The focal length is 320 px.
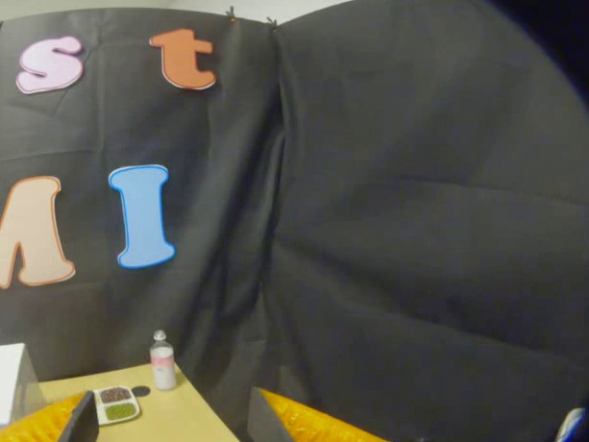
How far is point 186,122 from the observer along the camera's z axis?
2.694ft

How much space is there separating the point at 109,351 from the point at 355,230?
2.527 feet

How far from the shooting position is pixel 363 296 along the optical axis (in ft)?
2.446

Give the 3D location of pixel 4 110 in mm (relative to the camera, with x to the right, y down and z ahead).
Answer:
(-675, -381, 479)

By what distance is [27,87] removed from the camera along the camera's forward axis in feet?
1.706

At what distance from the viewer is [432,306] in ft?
2.044

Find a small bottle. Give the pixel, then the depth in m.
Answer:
(161, 362), 0.609 m

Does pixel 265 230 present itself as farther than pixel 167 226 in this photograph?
Yes

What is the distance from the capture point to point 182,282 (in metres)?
0.791

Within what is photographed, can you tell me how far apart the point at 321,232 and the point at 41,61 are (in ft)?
3.149

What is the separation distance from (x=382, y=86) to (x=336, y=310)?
0.680m

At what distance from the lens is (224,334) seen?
35.49 inches

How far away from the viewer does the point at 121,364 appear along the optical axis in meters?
0.684

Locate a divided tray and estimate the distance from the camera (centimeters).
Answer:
[116, 405], 51.0 centimeters

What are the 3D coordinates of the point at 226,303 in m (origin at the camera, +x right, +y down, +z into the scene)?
(-0.202, 0.286, 0.896)

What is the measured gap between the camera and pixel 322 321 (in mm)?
816

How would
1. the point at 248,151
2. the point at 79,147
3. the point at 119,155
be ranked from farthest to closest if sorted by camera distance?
the point at 248,151
the point at 119,155
the point at 79,147

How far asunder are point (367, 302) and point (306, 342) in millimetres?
252

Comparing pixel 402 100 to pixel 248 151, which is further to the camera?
pixel 248 151
